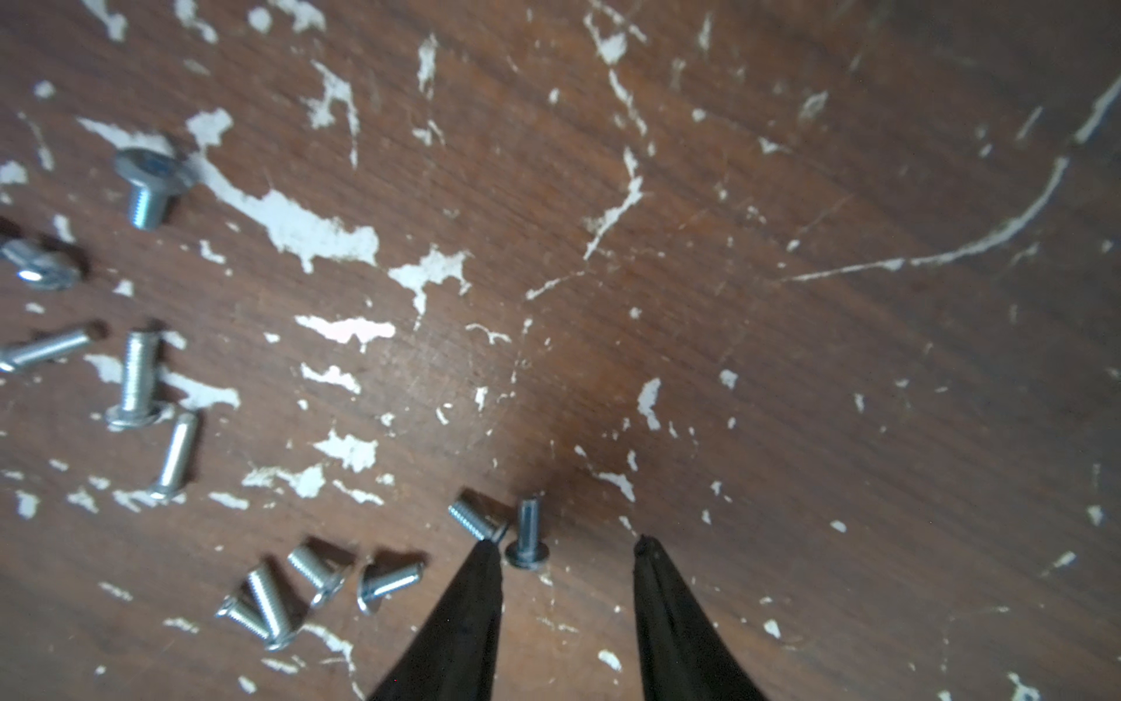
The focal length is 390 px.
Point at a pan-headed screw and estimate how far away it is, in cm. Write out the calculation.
Position in the image: (165, 488)
Endpoints: (160, 501), (194, 413)
Apparent size = √((194 - 160)² + (501 - 413)²) = 94 px
Physical size ≈ 2.3 cm
Depth = focal length × physical size / apparent size = 390 × 2.3 / 94 = 9.5 cm
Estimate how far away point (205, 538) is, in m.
0.115
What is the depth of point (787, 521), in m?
0.101
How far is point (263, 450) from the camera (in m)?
0.106
